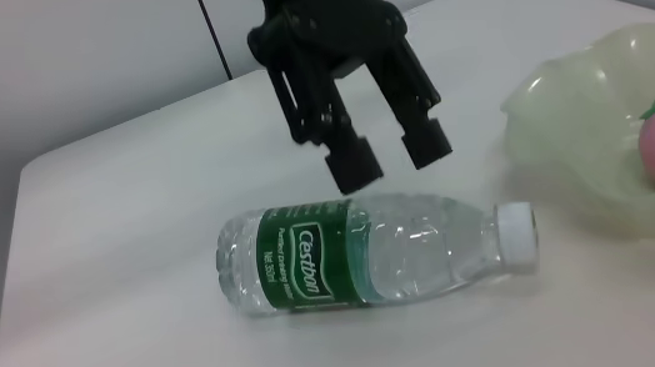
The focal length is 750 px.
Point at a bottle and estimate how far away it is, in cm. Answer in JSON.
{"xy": [369, 250], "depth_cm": 40.8}
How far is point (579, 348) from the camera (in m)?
0.364
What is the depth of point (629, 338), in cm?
36.1
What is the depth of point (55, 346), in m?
0.496
